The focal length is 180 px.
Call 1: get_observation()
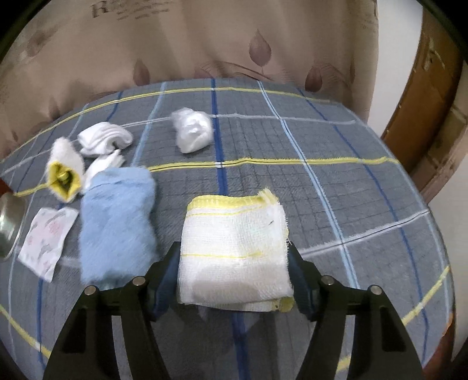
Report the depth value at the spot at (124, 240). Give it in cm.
10.5
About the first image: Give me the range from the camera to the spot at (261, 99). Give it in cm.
30.7
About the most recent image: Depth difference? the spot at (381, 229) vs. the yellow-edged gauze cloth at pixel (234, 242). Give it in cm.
4.9
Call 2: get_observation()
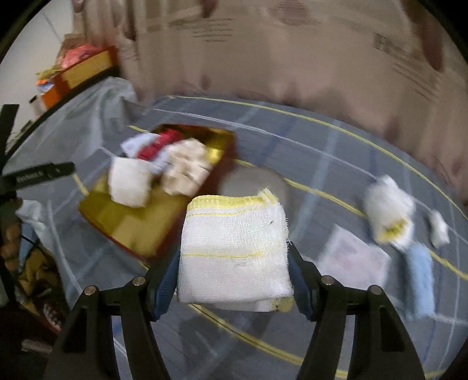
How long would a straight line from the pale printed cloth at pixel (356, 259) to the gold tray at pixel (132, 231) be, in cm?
30.0
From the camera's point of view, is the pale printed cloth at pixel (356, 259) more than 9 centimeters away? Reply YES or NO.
YES
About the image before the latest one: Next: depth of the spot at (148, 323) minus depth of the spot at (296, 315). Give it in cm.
-5.7
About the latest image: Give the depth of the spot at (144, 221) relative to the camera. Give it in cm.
23.9
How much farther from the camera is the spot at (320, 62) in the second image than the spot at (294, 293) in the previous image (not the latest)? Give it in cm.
20.9
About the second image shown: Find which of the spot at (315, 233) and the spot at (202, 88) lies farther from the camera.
spot at (202, 88)
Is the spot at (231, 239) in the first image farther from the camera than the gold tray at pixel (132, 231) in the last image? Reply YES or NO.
NO
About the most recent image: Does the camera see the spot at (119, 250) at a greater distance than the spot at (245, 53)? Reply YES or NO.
NO
